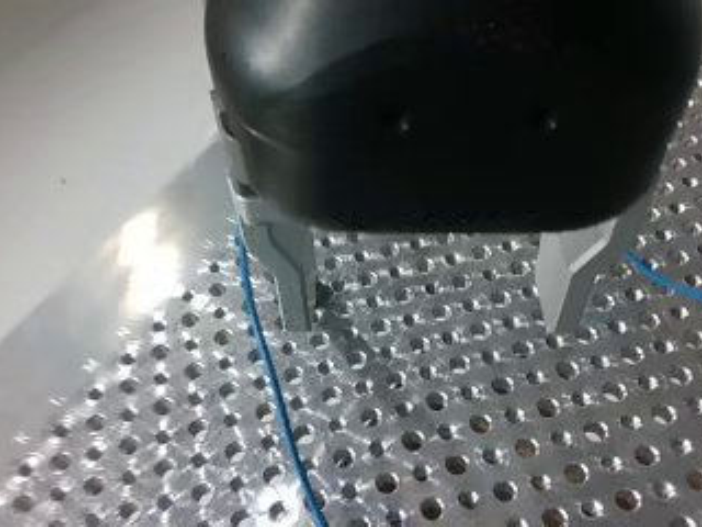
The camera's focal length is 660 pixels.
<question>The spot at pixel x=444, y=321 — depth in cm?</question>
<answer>29.7</answer>
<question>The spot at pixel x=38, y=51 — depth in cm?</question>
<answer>47.7</answer>
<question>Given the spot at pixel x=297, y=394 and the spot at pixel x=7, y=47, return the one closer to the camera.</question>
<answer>spot at pixel x=297, y=394</answer>
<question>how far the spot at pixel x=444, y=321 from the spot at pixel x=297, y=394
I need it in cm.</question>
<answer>7.2</answer>
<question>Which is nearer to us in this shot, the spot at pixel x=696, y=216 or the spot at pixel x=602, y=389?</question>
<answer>spot at pixel x=602, y=389</answer>
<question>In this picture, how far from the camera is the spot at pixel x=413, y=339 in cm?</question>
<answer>29.4</answer>
